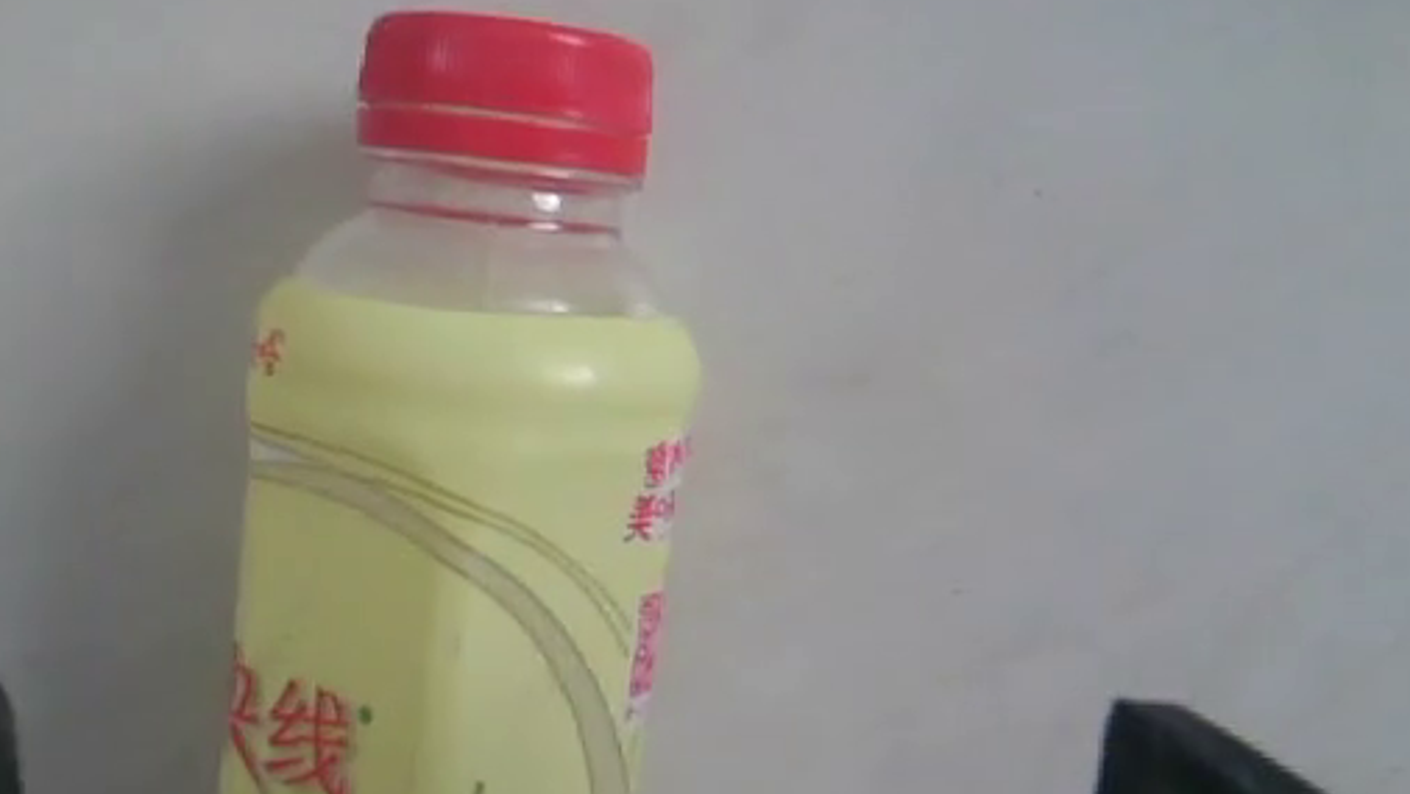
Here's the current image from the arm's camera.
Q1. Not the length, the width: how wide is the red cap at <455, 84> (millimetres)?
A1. 17 mm

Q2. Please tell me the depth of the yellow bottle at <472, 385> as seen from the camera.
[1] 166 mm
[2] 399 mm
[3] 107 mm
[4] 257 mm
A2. 1

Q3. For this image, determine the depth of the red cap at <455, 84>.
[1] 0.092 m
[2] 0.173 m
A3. 2

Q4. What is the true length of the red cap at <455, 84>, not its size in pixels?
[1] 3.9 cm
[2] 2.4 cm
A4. 1

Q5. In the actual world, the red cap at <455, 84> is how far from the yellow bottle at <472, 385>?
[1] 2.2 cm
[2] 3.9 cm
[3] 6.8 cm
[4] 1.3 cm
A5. 2

